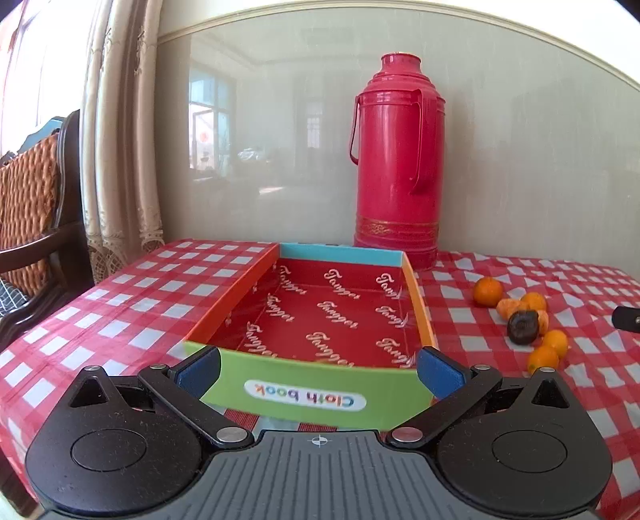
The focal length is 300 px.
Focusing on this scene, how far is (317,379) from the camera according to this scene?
0.168 metres

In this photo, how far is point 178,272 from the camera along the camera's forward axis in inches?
17.53

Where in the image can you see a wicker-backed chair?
(28, 208)

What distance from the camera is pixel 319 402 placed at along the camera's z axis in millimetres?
176

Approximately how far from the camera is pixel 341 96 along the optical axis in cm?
51.9

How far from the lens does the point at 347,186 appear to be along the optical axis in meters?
0.583

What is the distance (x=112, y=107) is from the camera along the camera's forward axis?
453mm

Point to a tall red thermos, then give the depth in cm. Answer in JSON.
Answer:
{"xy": [399, 159], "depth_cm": 40.3}

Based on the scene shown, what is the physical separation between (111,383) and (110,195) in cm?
62.9

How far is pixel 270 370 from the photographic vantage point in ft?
0.559

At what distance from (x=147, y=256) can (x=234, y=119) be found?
34.1 cm

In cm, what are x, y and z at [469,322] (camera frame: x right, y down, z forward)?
(17.4, 5.4, 31.6)

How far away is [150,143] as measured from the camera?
550 mm

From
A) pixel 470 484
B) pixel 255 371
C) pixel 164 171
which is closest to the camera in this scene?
pixel 470 484

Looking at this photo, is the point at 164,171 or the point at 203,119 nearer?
the point at 203,119

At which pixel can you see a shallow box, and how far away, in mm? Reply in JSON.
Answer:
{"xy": [303, 393], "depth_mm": 174}

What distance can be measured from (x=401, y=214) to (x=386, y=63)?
259 mm

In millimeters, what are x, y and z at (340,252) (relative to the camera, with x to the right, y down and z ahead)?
(26, -31, 385)

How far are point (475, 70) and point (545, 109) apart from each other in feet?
0.604

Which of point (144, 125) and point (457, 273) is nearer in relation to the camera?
point (457, 273)
